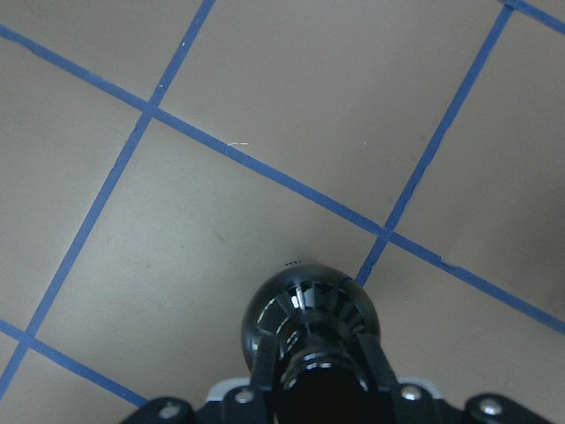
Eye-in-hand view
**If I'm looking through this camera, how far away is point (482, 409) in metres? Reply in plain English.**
I'd estimate 0.104 m.

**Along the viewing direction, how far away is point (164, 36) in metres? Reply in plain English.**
The depth is 0.371 m.

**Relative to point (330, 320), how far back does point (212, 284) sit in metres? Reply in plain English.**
About 0.190 m.

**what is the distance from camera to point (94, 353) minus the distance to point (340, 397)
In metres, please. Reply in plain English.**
Roughly 0.251 m.

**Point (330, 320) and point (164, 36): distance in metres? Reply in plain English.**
They're about 0.310 m apart.

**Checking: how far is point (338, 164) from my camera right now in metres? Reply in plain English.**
0.368 m from the camera.

